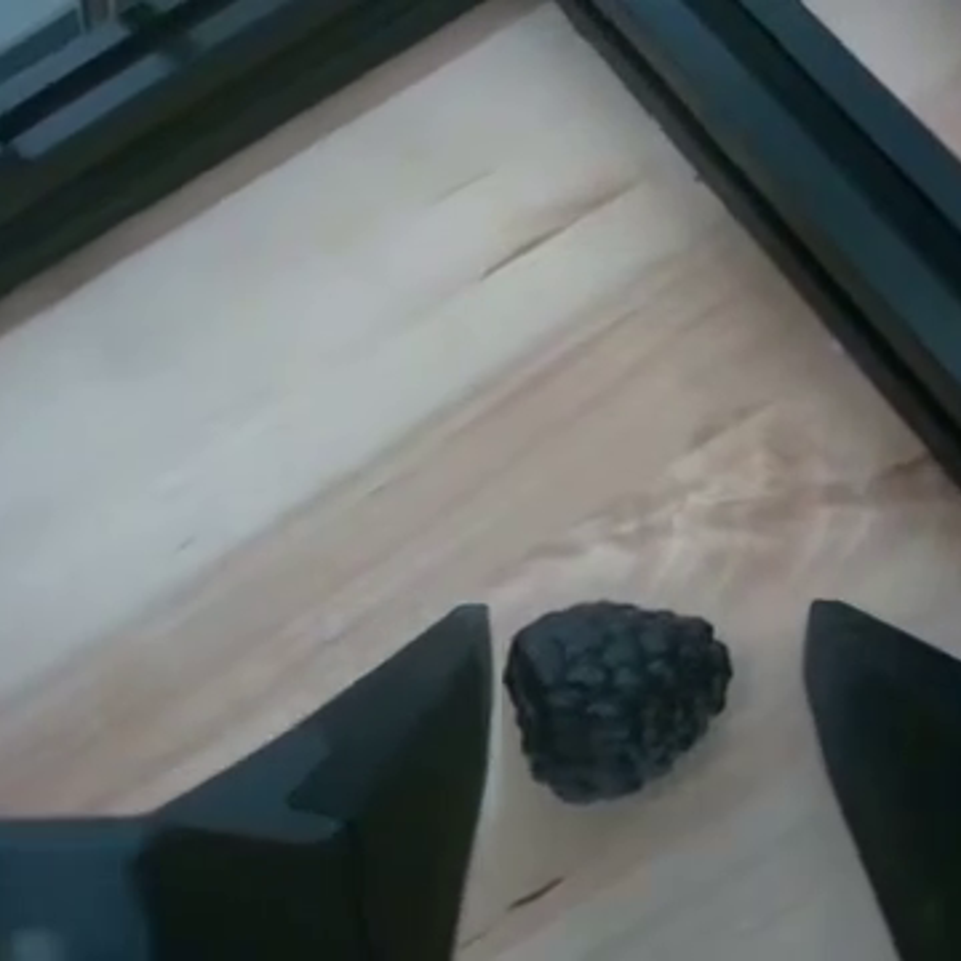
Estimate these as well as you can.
In reality, the dark bumpy toy berry @ [615, 666] is 1.0 in wide.
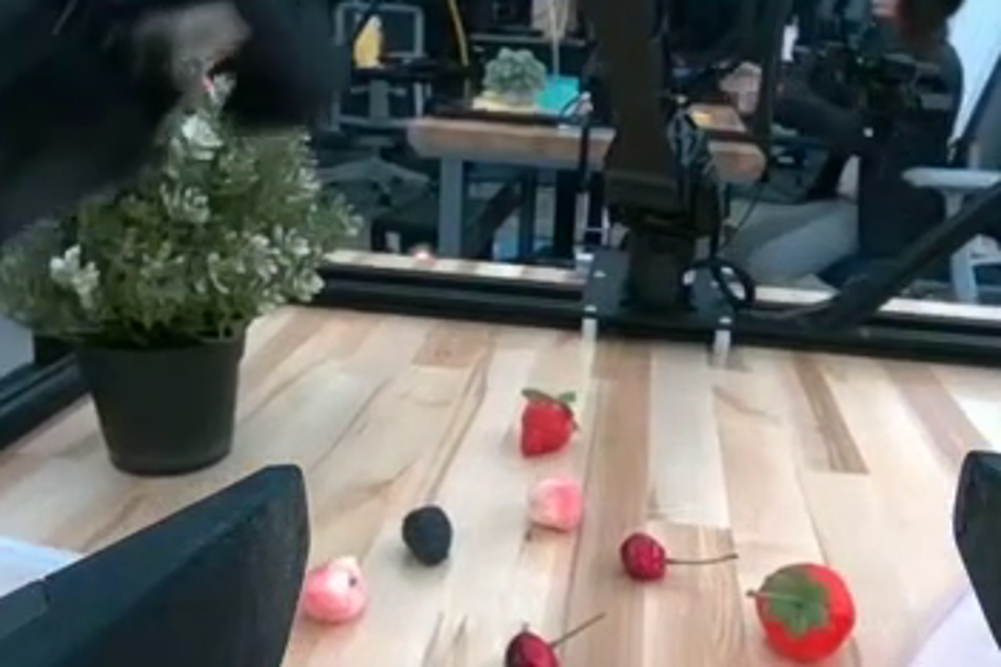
In reality, the small red strawberry-like toy fruit @ [802, 600] is 1.5 in wide.
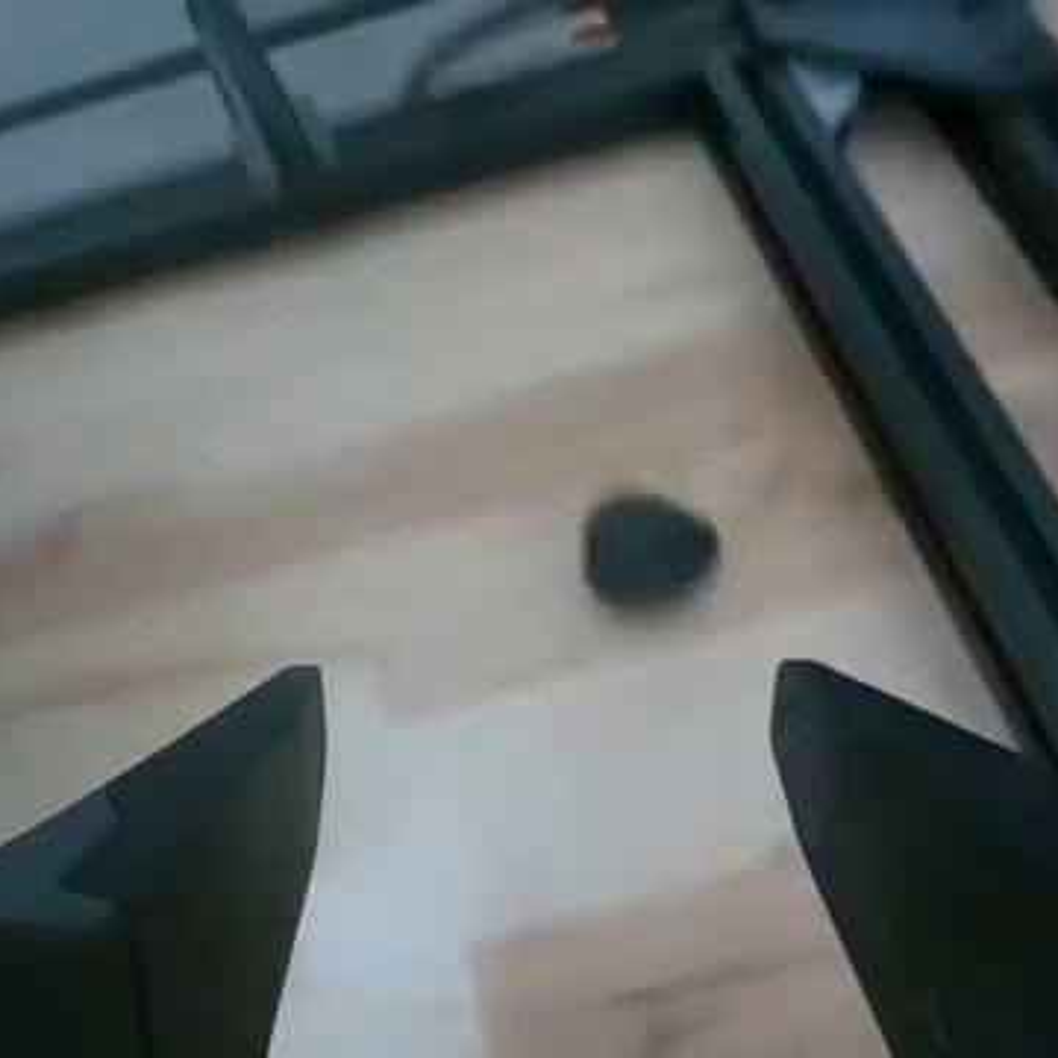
In reality, the small dark bumpy fruit @ [650, 545] is 1.0 in wide.
